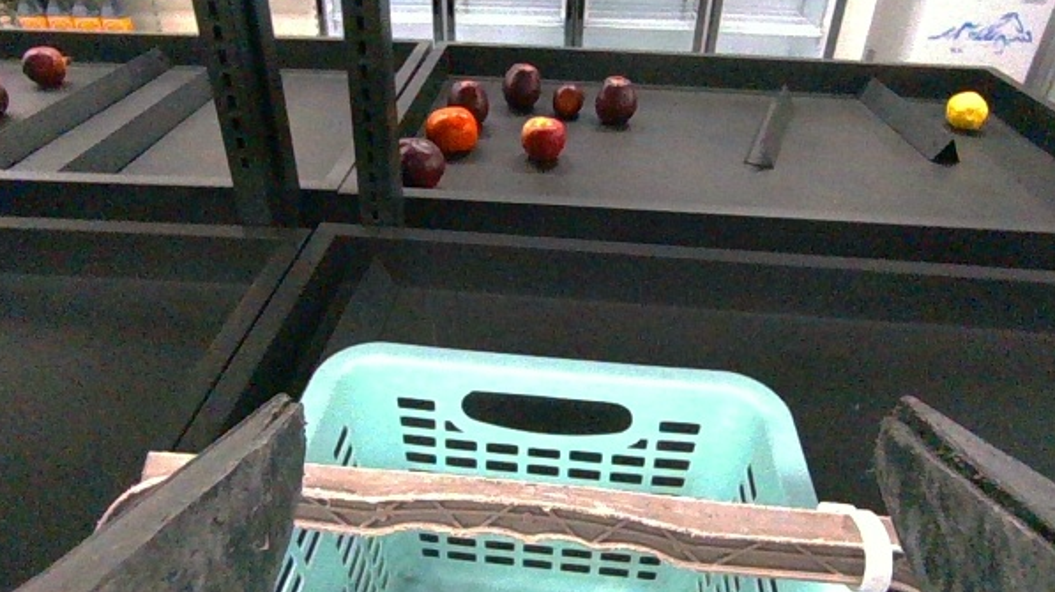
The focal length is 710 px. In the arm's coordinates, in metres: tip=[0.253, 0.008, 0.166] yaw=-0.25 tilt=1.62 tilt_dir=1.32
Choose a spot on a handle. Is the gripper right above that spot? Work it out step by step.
Handle: pixel (578, 516)
Going straight down, the gripper lands: below the image
Error right in the image ≈ 0.011 m
Error up in the image ≈ 0.074 m
Image right, in the arm's axes = (cos(yaw), sin(yaw)) = (cos(-0.25), sin(-0.25)) = (0.969, -0.247)
Image up, in the arm's axes = (-sin(yaw), cos(yaw)) = (0.247, 0.969)
Move = error right × image right + error up × image up = 0.011 × (0.969, -0.247) + 0.074 × (0.247, 0.969) = (0.029, 0.069) m
Target = tip + move = (0.253, 0.008) + (0.029, 0.069) = (0.282, 0.077) m
Length of the move = √(0.029² + 0.069²) = 0.075 m
Lined up (within 0.02 m)? 0.075 ≥ 0.02, so no
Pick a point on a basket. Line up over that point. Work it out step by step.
Basket: pixel (737, 402)
Going straight down, the gripper lands: below the image
Error right in the image ≈ 0.125 m
Error up in the image ≈ 0.258 m
Image right, in the arm's axes = (cos(yaw), sin(yaw)) = (cos(-0.25), sin(-0.25)) = (0.969, -0.247)
Image up, in the arm's axes = (-sin(yaw), cos(yaw)) = (0.247, 0.969)
Move = error right × image right + error up × image up = 0.125 × (0.969, -0.247) + 0.258 × (0.247, 0.969) = (0.185, 0.219) m
Target = tip + move = (0.253, 0.008) + (0.185, 0.219) = (0.438, 0.227) m
Length of the move = √(0.185² + 0.219²) = 0.287 m
Lined up before moving (within 0.02 m)? 0.287 ≥ 0.02, so no
